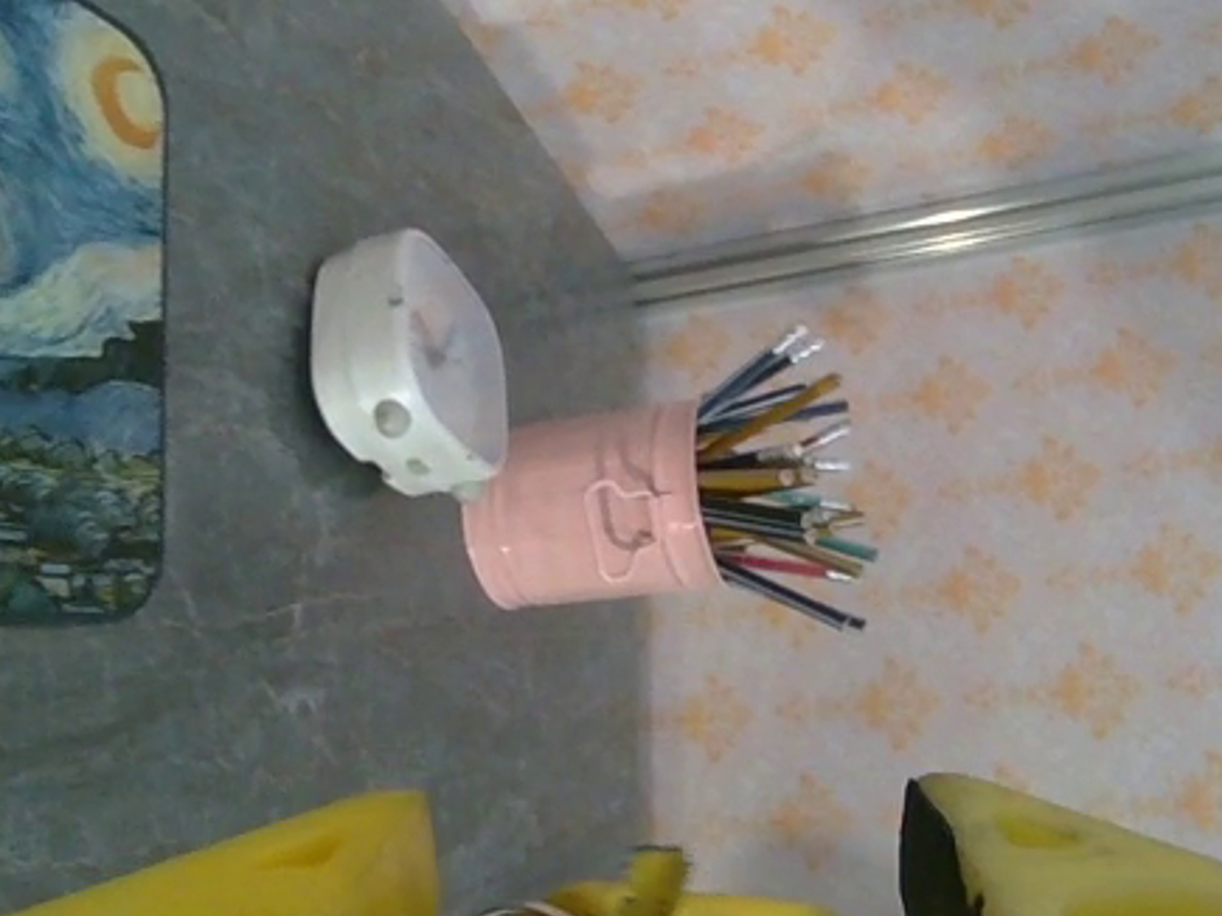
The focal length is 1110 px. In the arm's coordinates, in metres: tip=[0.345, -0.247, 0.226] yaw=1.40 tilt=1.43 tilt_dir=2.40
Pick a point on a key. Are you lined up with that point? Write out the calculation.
Key: at (625, 911)
Where the gripper would land if it went straight down: left of the image
Error right in the image ~ 0.028 m
Error up in the image ~ -0.002 m
Image right, in the arm's axes = (cos(yaw), sin(yaw)) = (cos(1.40), sin(1.40)) = (0.170, 0.985)
Image up, in the arm's axes = (-sin(yaw), cos(yaw)) = (-0.985, 0.170)
Move = error right * image right + error up * image up = 0.028 * (0.170, 0.985) + (-0.002) * (-0.985, 0.170) = (0.007, 0.027) m
Goal = tip + move = (0.345, -0.247) + (0.007, 0.027) = (0.352, -0.220) m
Length of the move = sqrt(0.007**2 + 0.027**2) = 0.028 m
Lined up (within 0.02 m)? 0.028 >= 0.02, so no
